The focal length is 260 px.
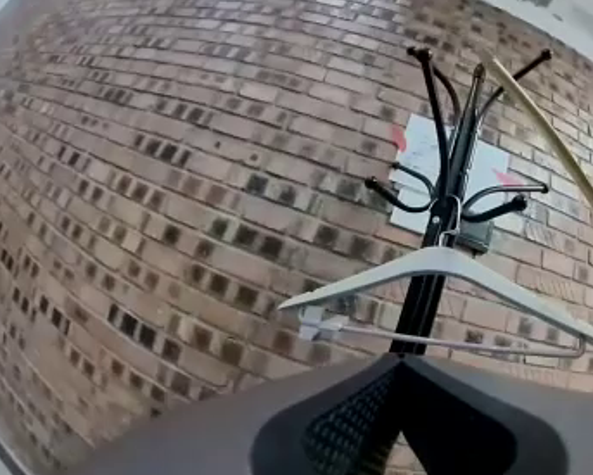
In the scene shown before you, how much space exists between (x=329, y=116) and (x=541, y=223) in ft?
2.097

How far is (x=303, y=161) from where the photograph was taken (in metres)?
0.627

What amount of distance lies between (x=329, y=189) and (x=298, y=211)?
0.087m

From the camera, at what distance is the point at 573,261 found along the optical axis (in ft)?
1.406

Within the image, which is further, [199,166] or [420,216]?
[199,166]

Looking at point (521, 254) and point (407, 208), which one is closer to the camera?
point (407, 208)

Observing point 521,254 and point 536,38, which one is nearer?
point 521,254

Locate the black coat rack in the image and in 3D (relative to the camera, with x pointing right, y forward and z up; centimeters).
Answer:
[445, 140], at (20.7, 32.0, 14.5)

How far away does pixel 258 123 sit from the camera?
676 millimetres

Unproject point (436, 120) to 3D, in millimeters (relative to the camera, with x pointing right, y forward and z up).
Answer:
(185, 307, 169)

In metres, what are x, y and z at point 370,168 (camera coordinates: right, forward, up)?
(0.169, 0.590, 0.166)

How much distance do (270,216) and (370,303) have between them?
29.3cm

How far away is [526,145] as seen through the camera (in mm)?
516

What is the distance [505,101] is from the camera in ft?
1.819

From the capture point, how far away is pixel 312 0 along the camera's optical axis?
30.33 inches

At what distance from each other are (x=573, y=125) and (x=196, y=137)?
46.33 inches

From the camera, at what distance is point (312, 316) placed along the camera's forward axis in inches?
14.21

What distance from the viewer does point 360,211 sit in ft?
1.883

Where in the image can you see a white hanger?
(455, 277)
